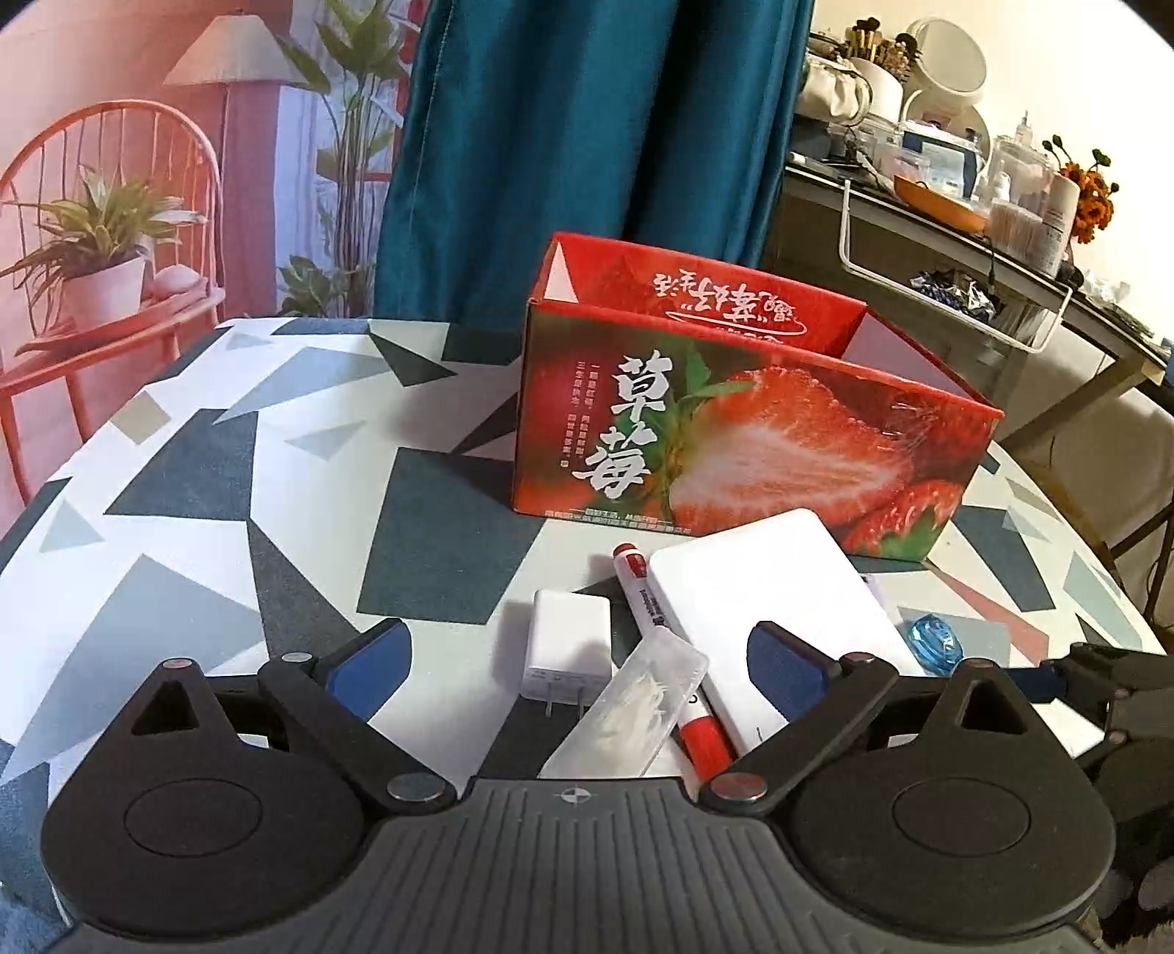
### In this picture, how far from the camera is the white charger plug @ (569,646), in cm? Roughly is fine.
22cm

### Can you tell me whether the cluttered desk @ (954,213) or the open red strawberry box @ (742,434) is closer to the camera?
The open red strawberry box

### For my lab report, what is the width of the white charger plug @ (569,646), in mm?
36mm

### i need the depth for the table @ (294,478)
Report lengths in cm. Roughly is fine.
31cm

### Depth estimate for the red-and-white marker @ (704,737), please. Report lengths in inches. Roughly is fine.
8in

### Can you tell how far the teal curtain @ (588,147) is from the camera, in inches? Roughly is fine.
17in

